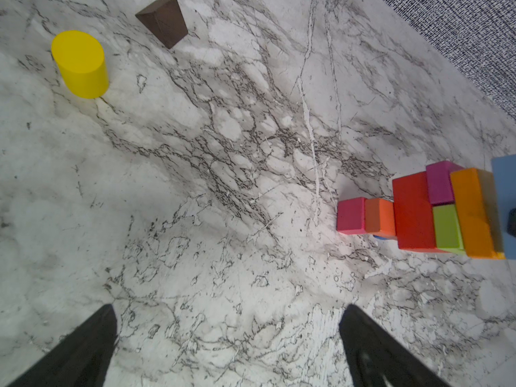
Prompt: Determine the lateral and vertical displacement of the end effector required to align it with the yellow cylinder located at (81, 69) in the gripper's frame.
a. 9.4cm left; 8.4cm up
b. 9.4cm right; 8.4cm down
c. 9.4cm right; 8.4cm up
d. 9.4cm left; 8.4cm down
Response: a

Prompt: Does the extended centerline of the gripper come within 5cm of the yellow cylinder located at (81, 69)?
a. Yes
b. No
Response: b

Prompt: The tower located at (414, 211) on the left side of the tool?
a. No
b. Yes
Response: a

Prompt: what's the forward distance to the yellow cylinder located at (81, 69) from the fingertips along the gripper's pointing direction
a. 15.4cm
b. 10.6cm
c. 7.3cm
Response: b

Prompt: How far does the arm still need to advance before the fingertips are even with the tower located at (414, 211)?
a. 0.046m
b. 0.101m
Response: b

